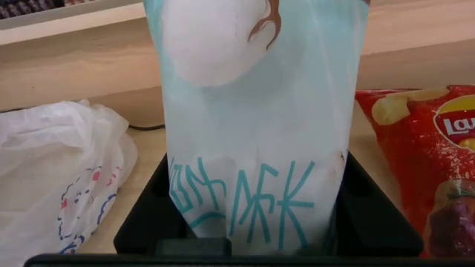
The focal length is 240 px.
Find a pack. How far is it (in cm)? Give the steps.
Position in the image: (256, 126)
Endpoints: (166, 127), (350, 127)
Apparent size = 350 - 166 = 184 px
True size ≈ 5.6 cm
Distance = focal length · true size / apparent size = 240 · 5.6 / 184 = 7.3 cm
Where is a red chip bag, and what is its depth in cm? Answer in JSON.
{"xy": [427, 163], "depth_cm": 19.9}
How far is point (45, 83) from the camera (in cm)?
51.2
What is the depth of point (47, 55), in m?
0.475
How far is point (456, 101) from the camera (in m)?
0.222
